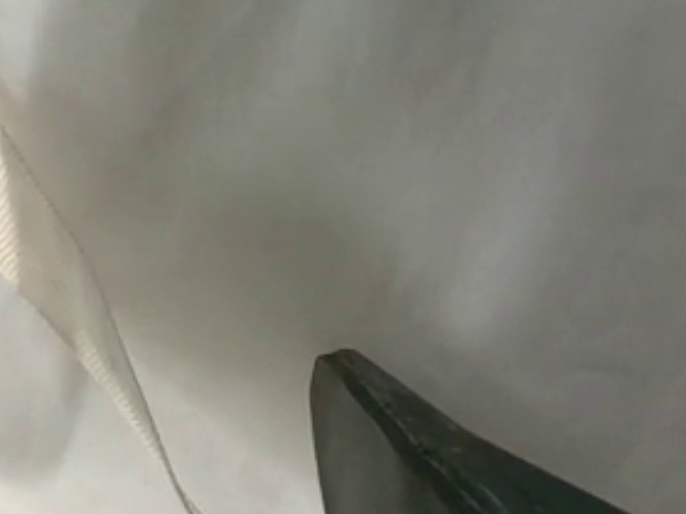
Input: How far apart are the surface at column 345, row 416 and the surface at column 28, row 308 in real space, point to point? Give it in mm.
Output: 124 mm
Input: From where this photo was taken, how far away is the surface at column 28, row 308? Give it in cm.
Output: 23.3 cm
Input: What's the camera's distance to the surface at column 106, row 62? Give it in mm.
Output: 199 mm
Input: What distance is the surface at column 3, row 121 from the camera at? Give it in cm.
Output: 22.1 cm
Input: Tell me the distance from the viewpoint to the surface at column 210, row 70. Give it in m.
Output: 0.185 m
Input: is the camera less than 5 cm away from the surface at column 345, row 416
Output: no
